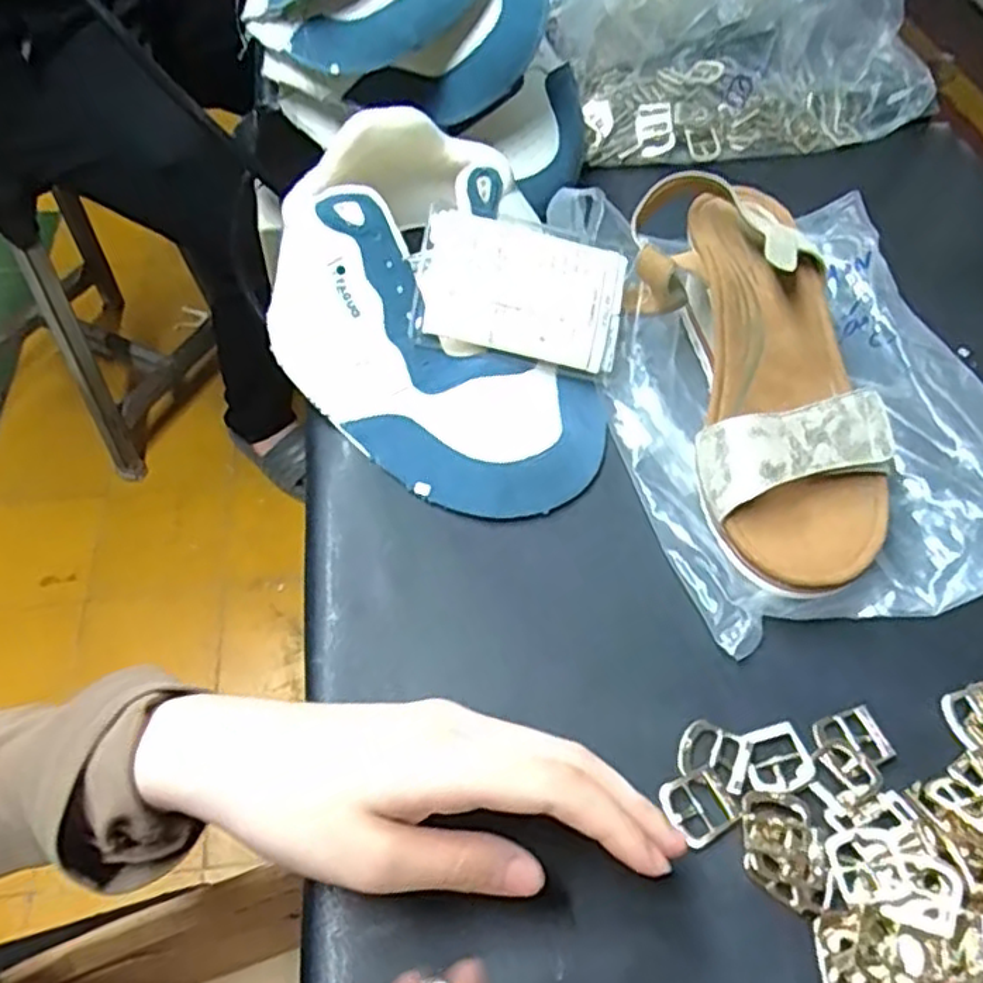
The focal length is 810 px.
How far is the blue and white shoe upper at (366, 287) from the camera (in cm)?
43.7
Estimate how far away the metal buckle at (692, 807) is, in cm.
32.0
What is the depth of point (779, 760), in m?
0.33
